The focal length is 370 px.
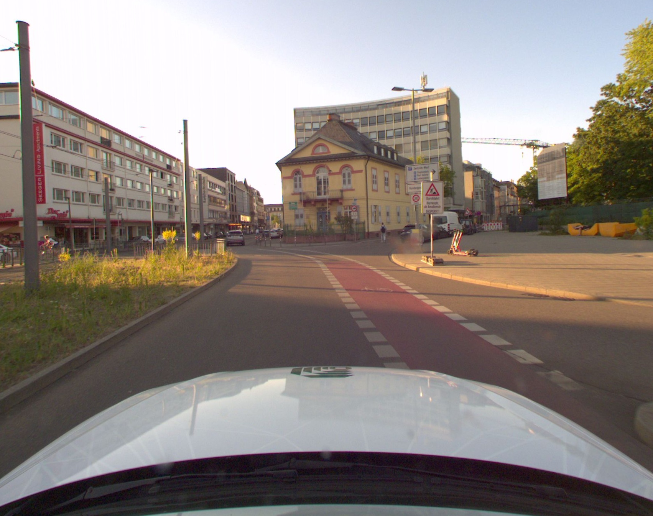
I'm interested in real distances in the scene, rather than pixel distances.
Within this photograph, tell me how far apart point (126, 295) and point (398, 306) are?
5706 mm

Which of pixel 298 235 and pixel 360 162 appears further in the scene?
pixel 360 162

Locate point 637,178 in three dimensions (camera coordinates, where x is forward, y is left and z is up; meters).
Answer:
(40.13, -33.25, 8.42)

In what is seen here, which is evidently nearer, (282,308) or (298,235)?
(282,308)

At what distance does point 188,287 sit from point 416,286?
239 inches

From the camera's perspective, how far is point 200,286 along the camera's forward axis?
9924 mm

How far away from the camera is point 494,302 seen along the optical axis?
8091 mm

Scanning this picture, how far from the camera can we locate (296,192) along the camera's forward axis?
41.8 m

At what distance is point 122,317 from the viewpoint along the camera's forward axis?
247 inches

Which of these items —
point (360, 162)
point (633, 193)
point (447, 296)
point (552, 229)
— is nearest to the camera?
point (447, 296)

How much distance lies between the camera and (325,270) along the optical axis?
47.3ft

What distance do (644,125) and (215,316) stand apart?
1949 inches

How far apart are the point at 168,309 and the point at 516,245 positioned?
24.1 m

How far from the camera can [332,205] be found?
40698 millimetres

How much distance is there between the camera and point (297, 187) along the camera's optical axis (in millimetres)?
41696

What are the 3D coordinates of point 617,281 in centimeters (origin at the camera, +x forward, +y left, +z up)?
(977, -741, -57)

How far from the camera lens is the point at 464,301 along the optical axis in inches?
324

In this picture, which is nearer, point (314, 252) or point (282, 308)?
point (282, 308)

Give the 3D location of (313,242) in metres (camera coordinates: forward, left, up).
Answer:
(34.49, 1.22, 1.50)

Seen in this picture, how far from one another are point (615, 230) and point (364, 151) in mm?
24325

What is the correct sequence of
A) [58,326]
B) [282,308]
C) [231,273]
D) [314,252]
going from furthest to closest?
[314,252] → [231,273] → [282,308] → [58,326]

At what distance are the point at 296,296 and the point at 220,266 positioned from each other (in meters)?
7.30

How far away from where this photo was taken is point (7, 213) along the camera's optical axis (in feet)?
109
